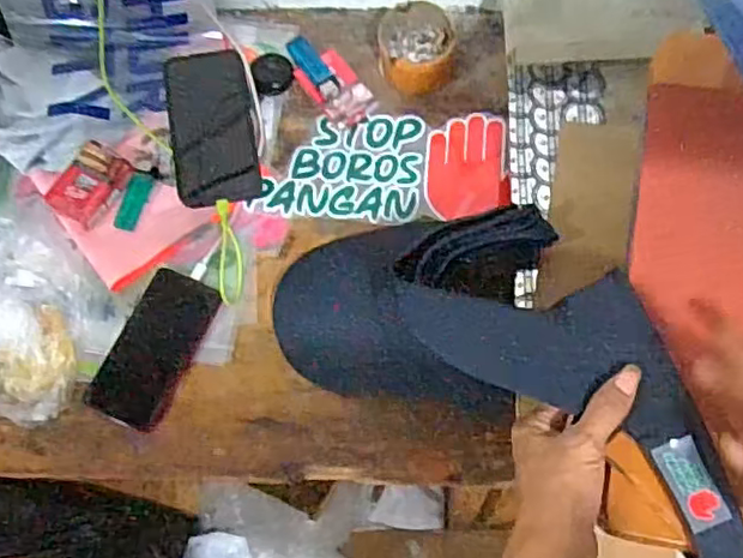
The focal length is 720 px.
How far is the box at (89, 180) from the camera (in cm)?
73.2
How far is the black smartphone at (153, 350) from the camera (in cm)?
68.2
